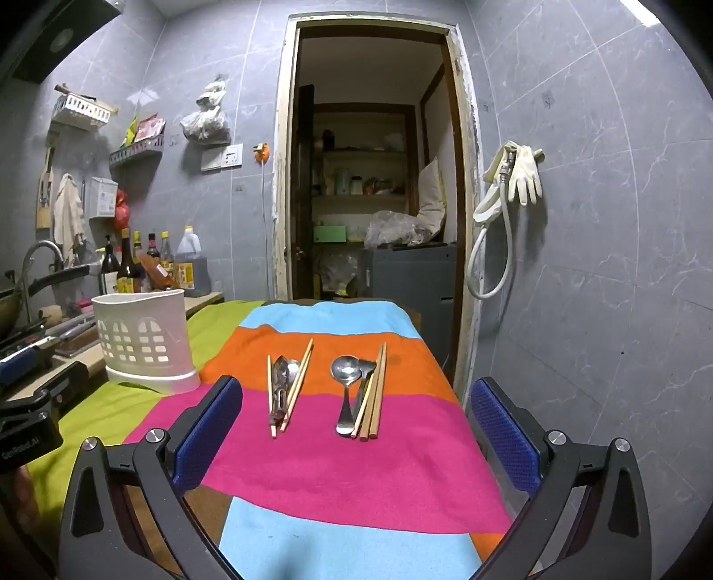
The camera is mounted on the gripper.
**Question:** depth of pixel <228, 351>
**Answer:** 41.7 cm.

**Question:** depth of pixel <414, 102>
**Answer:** 183.5 cm.

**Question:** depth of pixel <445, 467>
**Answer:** 18.9 cm.

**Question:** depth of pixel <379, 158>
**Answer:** 207.6 cm.

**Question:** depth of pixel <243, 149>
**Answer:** 83.8 cm.

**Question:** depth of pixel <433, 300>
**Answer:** 137.5 cm.

